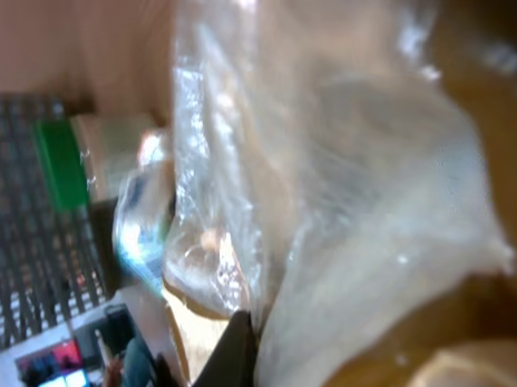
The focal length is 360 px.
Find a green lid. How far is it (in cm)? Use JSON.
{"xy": [58, 149], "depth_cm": 24.2}
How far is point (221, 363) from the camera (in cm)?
6.6
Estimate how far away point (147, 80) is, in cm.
28.6
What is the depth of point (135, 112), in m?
0.342
